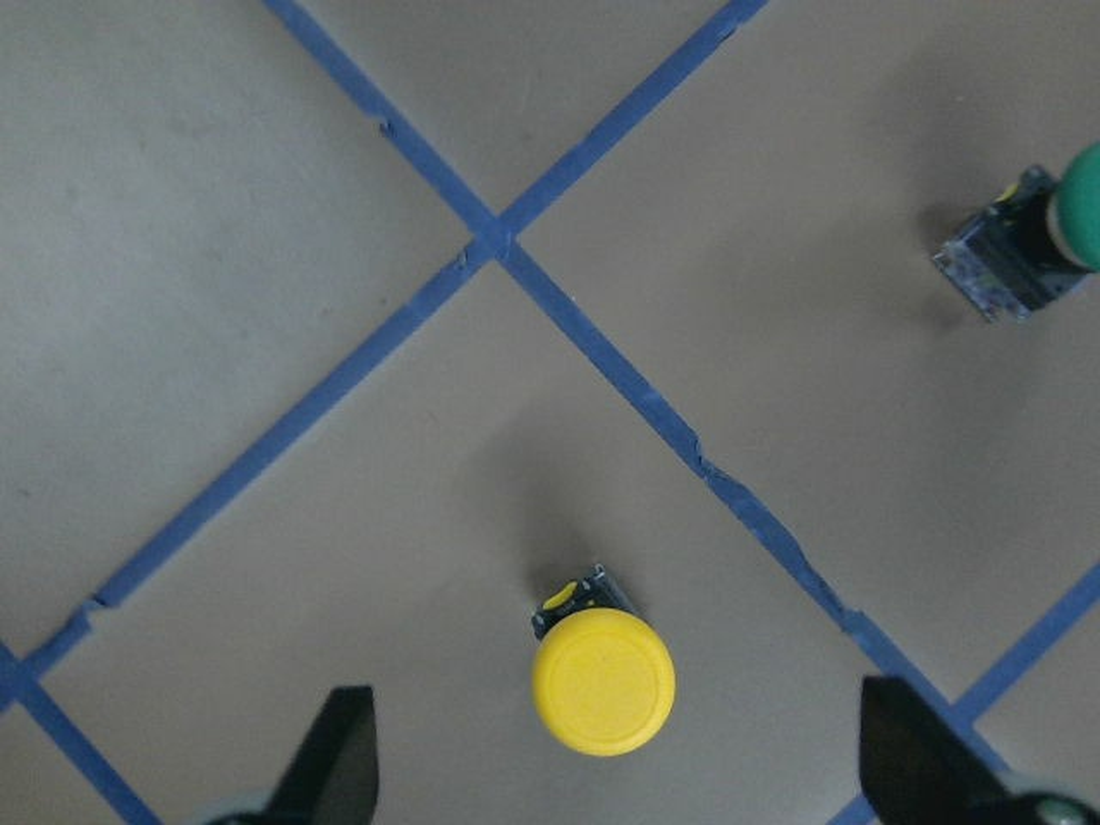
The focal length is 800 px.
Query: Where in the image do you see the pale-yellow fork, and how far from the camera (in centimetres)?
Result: I can't tell, because I don't see any pale-yellow fork.
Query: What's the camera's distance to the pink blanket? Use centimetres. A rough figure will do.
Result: I can't see the pink blanket here.
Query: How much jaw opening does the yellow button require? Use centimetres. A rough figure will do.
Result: Probably around 4 centimetres.
